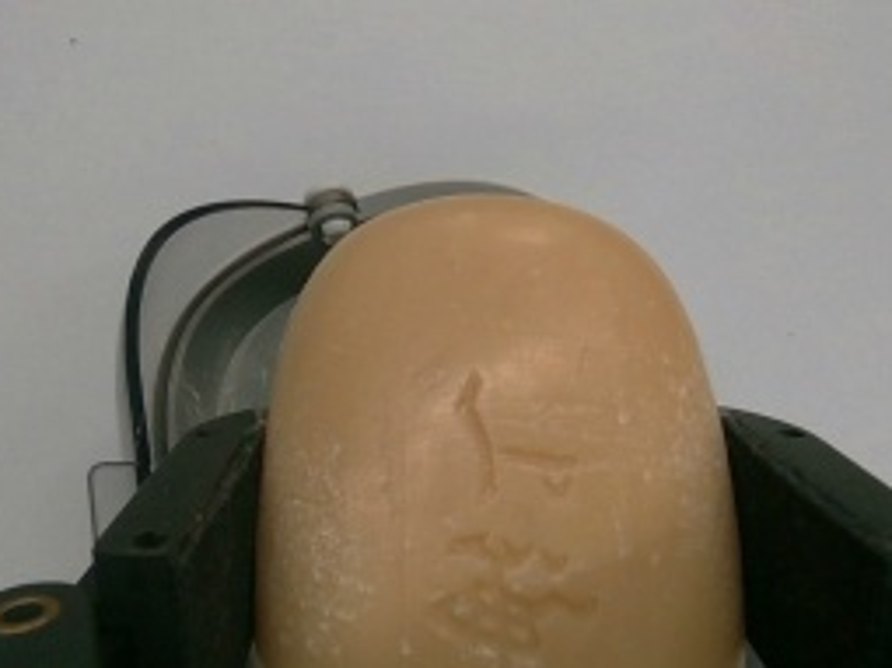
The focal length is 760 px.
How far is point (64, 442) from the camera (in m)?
0.166
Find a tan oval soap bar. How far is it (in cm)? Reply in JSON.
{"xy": [498, 631], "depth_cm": 7.3}
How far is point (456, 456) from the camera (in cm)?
7.8
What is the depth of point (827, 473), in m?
0.080
